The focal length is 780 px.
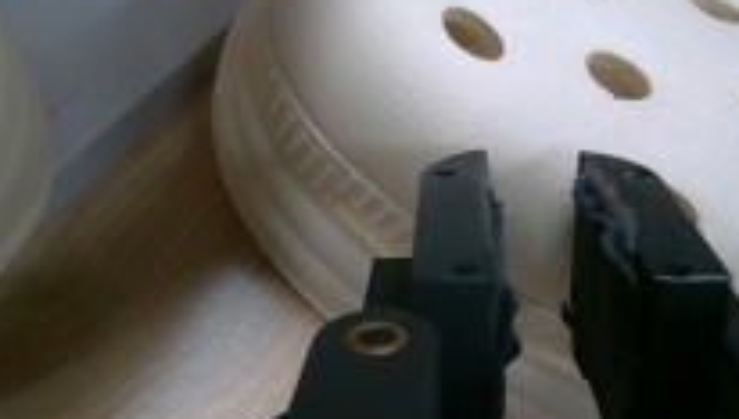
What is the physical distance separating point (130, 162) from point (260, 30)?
0.05 metres

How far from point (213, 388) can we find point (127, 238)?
0.03 metres

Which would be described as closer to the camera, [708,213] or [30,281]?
[708,213]

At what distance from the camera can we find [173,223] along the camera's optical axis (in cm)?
15.8

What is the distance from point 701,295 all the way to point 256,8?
3.76 inches

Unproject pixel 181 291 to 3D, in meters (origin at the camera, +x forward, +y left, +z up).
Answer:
(0.153, 0.035, -0.016)

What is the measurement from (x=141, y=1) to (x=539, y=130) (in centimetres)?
9.9

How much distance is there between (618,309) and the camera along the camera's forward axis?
8.0 centimetres

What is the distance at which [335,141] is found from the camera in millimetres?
110

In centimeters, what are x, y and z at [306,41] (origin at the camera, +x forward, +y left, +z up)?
(11.4, 0.9, 2.4)

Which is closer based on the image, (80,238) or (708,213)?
(708,213)

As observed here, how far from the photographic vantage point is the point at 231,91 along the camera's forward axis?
13.6 centimetres

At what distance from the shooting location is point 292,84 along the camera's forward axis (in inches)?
4.38

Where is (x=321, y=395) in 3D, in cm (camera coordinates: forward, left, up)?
(6.5, 0.4, -1.5)

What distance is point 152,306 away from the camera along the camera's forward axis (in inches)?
5.96

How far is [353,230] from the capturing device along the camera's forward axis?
0.12 meters

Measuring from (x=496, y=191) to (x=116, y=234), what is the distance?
84 millimetres

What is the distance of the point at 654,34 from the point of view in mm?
117

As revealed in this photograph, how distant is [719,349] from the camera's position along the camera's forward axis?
7.1 centimetres

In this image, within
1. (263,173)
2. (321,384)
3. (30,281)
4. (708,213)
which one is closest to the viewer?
(321,384)

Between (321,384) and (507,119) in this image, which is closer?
(321,384)

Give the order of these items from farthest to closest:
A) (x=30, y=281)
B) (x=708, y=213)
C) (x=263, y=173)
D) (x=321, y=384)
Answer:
1. (x=30, y=281)
2. (x=263, y=173)
3. (x=708, y=213)
4. (x=321, y=384)
